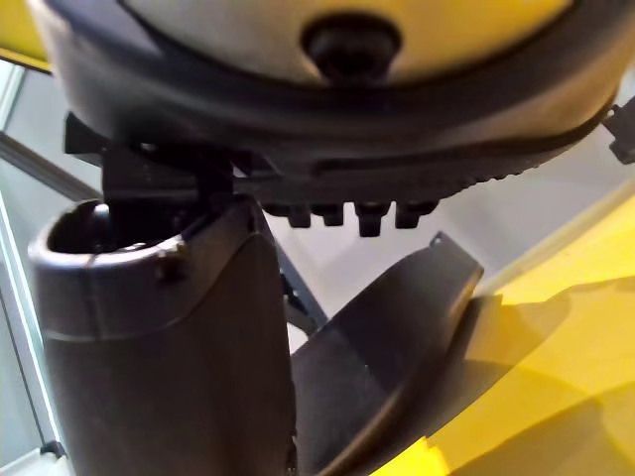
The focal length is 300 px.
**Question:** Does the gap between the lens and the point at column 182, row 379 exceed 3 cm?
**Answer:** Yes

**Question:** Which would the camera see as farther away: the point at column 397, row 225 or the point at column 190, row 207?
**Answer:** The point at column 397, row 225

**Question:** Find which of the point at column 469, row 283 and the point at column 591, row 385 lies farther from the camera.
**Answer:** The point at column 469, row 283

